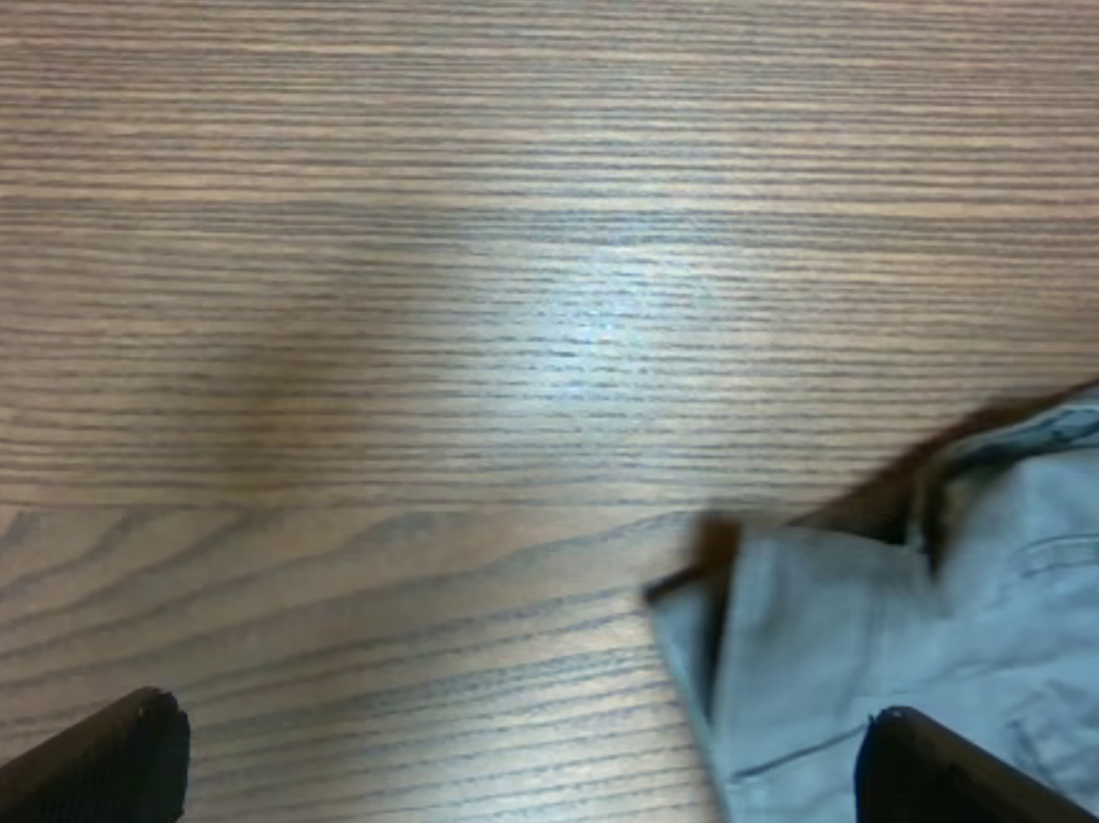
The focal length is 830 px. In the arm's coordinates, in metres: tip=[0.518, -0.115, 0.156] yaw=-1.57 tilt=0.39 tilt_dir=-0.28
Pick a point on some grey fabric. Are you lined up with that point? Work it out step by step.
Grey fabric: at (1092, 609)
Spot straight below the gripper: (467, 513)
Gap right in the picture ≈ 0.201 m
Gap up in the picture ≈ -0.030 m
Picture right, in the arm's axes = (cos(yaw), sin(yaw)) = (cos(-1.57), sin(-1.57)) = (0.001, -1.000)
Picture up, in the arm's axes = (-sin(yaw), cos(yaw)) = (1.000, 0.001)
Move = gap right × picture right + gap up × picture up = 0.201 × (0.001, -1.000) + (-0.030) × (1.000, 0.001) = (-0.030, -0.201) m
Target = tip + move = (0.518, -0.115) + (-0.030, -0.201) = (0.488, -0.316) m
Distance to move = √((-0.030)² + (-0.201)²) = 0.203 m
Lined up (within 0.02 m)? 0.203 ≥ 0.02, so no
